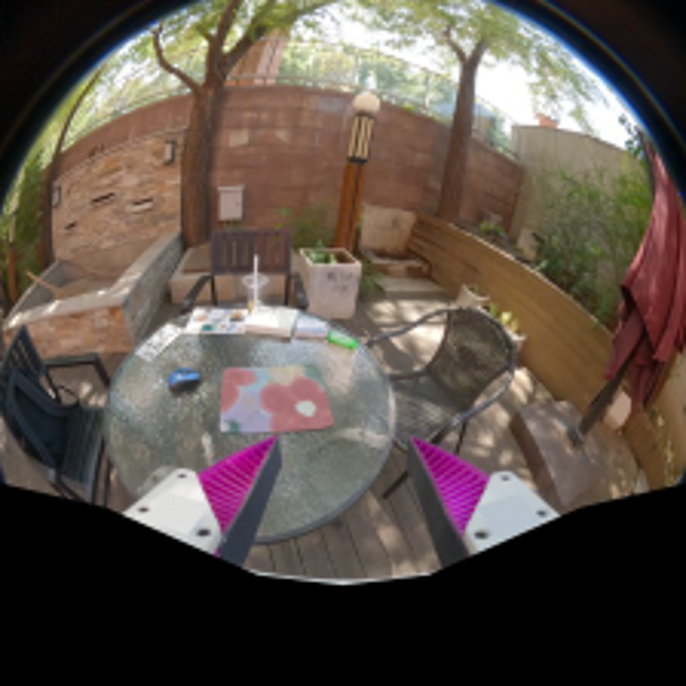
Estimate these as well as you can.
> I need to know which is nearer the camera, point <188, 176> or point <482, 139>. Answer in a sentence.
Point <188, 176> is the nearer one.
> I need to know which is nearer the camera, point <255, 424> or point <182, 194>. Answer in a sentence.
Point <255, 424> is the nearer one.
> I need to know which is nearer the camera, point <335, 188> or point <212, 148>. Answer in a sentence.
Point <212, 148> is the nearer one.
